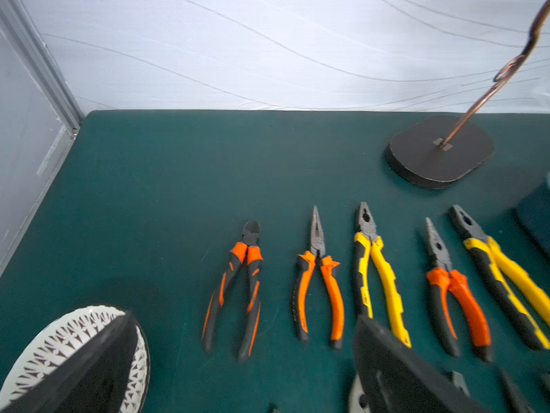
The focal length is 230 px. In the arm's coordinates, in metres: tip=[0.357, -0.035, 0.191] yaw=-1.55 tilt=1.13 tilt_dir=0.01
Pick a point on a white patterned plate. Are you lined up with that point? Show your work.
White patterned plate: pixel (37, 349)
Going straight down, the gripper lands at: (241, 368)
Error right in the picture ≈ -0.183 m
Error up in the picture ≈ 0.010 m
Picture right, in the arm's axes = (cos(yaw), sin(yaw)) = (cos(-1.55), sin(-1.55)) = (0.021, -1.000)
Picture up, in the arm's axes = (-sin(yaw), cos(yaw)) = (1.000, 0.021)
Move = error right × picture right + error up × picture up = -0.183 × (0.021, -1.000) + 0.010 × (1.000, 0.021) = (0.006, 0.183) m
Goal = tip + move = (0.357, -0.035) + (0.006, 0.183) = (0.363, 0.148) m
Length of the move = √(0.006² + 0.183²) = 0.183 m
Lined up (within 0.02 m)? 0.183 ≥ 0.02, so no
